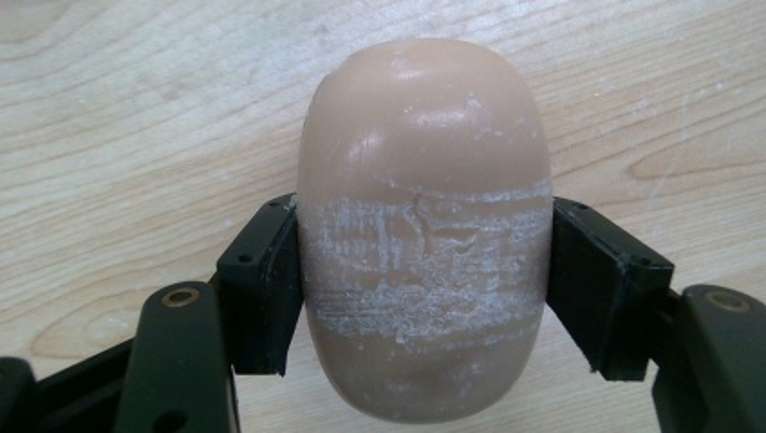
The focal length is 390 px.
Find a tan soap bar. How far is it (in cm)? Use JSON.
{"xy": [423, 168], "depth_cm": 6.8}
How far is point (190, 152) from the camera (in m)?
0.126
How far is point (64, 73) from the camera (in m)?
0.120
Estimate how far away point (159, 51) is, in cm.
12.0
